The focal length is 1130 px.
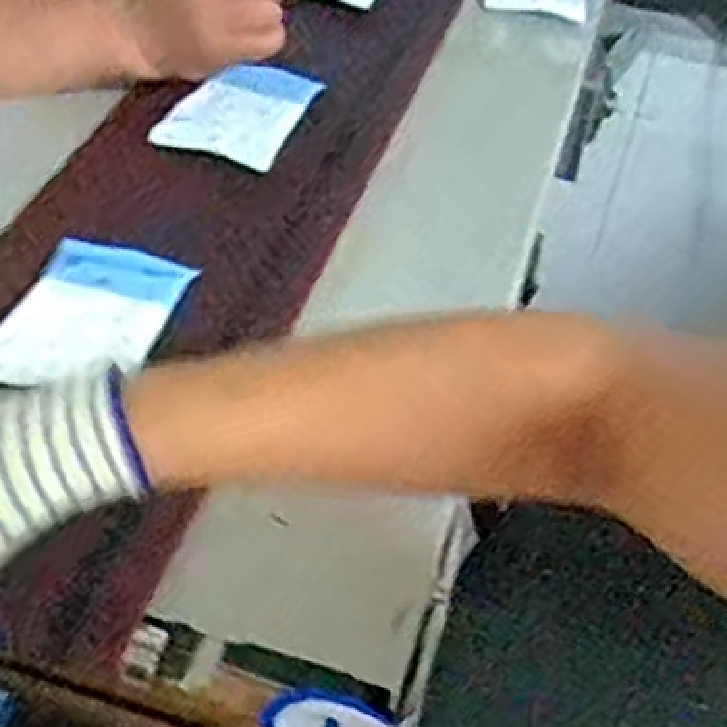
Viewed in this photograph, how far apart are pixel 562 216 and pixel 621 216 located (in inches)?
4.30

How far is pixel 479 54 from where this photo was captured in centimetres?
109.3

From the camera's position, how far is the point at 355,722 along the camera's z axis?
531 millimetres

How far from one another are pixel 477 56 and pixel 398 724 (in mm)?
741

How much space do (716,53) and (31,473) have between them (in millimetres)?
1170

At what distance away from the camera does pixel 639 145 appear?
1362 millimetres

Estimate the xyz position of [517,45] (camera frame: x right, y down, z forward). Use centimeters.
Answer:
(14.2, -29.3, 106.8)

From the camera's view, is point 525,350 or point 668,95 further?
point 668,95

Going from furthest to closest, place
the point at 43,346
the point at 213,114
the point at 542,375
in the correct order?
the point at 213,114 > the point at 43,346 > the point at 542,375

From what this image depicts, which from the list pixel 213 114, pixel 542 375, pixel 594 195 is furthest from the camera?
pixel 594 195

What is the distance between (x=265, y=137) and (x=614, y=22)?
66.1 centimetres

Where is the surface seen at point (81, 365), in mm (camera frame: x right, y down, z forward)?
(-153, 1, 612)

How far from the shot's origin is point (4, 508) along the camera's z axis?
402 mm

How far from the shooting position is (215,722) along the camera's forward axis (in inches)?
22.04

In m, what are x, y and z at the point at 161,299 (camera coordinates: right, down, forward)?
(-0.119, -0.037, 0.662)

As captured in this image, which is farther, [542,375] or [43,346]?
[43,346]

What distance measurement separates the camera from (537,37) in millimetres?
1053

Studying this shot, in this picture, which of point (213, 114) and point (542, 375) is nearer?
point (542, 375)

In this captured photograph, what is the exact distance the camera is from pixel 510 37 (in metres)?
1.07

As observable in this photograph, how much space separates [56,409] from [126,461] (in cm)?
3.1

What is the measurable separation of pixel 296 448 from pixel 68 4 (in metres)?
0.52

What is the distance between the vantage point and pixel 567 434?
1.336 feet

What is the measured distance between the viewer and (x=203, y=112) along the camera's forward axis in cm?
82.7
